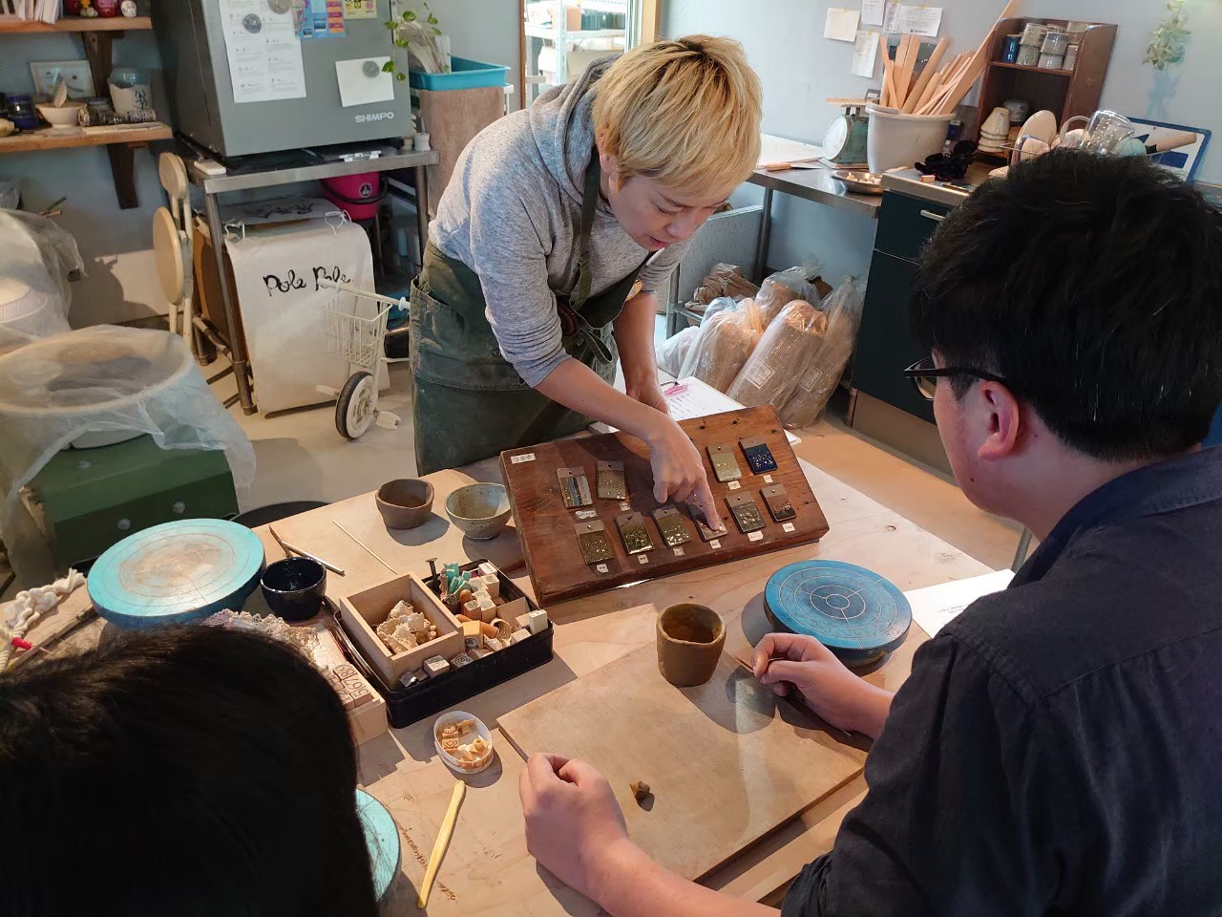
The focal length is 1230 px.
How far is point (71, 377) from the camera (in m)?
2.544
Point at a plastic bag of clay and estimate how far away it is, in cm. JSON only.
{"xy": [826, 357], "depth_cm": 346.9}
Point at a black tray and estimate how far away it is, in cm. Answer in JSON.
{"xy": [454, 677], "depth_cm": 139.7}
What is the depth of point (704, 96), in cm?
153.0
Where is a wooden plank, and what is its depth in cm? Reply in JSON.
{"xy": [688, 755], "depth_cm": 134.1}
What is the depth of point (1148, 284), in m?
1.069
